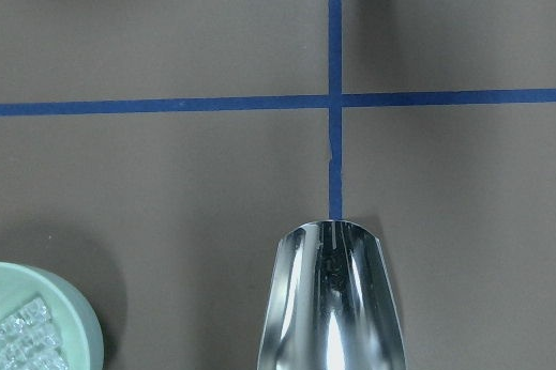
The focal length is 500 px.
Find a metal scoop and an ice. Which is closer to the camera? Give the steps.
Metal scoop: at (332, 333), depth: about 33.4 cm
Ice: at (21, 348), depth: about 37.5 cm
Compare the depths: 33.4 < 37.5
Closer: metal scoop
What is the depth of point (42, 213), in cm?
38.7
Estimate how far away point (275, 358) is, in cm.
33.5
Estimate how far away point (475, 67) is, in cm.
36.6
